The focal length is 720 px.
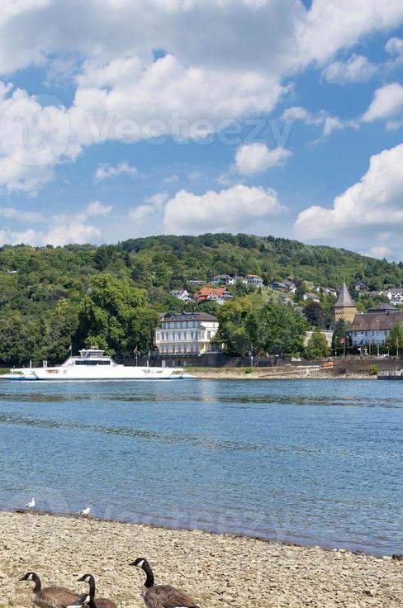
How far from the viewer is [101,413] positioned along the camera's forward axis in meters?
60.0

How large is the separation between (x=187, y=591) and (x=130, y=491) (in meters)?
12.7

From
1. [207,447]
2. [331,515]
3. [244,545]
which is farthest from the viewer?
[207,447]

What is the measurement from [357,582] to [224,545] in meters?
3.82

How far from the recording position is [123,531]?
57.2ft

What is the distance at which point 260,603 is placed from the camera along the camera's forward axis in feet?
36.7

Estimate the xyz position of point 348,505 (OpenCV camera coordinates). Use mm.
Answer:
(4369, 6012, 21234)

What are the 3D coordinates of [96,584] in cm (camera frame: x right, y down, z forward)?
(-176, 469, 1176)

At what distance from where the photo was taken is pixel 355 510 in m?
20.4

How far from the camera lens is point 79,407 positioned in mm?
67508

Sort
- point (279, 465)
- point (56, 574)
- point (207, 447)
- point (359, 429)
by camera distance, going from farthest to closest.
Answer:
point (359, 429)
point (207, 447)
point (279, 465)
point (56, 574)

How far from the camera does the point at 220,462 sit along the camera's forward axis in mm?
30682

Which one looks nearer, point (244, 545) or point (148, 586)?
point (148, 586)

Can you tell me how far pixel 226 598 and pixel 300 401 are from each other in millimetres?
62311

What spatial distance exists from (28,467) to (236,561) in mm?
17903

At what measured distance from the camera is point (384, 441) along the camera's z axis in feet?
126

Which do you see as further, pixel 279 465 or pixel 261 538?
pixel 279 465

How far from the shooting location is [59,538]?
16.1 meters

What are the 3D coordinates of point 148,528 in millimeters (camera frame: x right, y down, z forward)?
(-1355, 5724, 18018)

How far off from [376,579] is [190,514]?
7.96 metres

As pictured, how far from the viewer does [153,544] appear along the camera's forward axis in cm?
1556

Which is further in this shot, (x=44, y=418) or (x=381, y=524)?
(x=44, y=418)

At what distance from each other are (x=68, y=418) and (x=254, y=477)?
3142 centimetres
